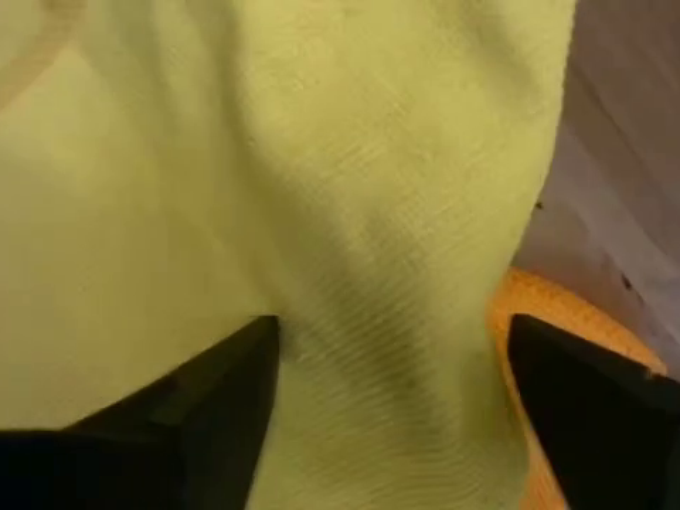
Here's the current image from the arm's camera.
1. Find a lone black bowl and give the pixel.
I can't find the lone black bowl in this picture.
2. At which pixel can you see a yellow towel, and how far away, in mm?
<377, 213>, 96 millimeters
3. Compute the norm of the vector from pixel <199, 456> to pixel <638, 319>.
Approximately 141 millimeters.
